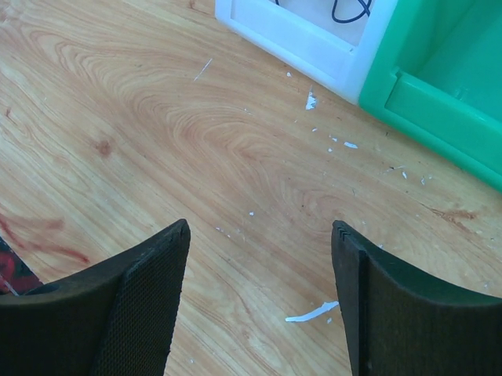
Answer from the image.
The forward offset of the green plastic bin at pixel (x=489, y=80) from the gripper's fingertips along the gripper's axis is 0.09 m.
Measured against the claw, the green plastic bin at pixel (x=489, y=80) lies right.
